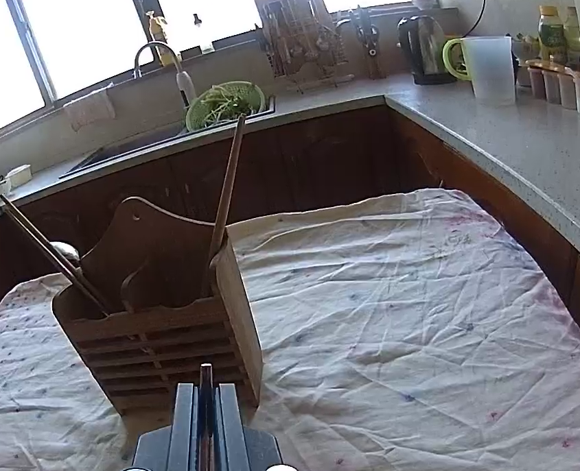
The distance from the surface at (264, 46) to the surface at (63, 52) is 1.1 metres.
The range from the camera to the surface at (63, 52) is 1.8 metres.
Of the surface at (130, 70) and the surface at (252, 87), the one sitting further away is the surface at (130, 70).
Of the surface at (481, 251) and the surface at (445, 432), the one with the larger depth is the surface at (481, 251).
